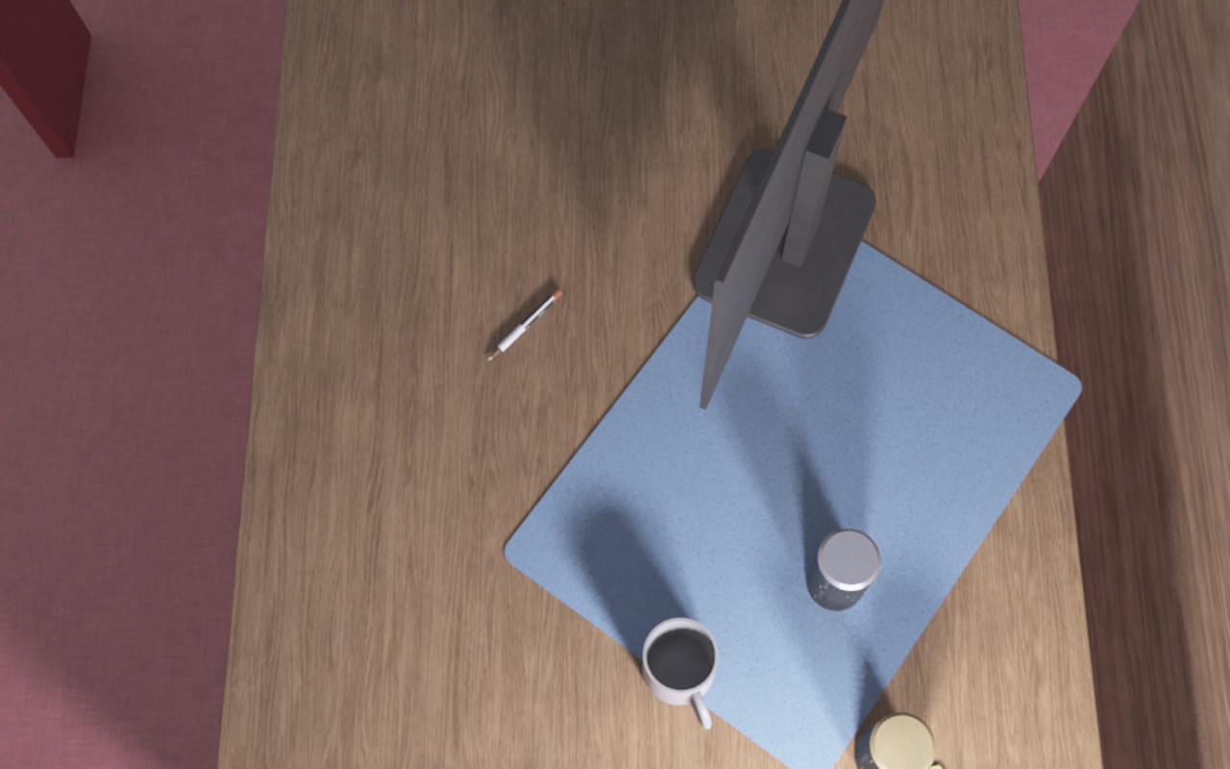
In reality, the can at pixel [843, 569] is 0.2 feet wide.
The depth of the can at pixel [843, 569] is 5.0 feet.
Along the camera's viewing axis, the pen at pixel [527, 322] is 5.7 feet out.
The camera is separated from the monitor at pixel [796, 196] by 5.3 feet.
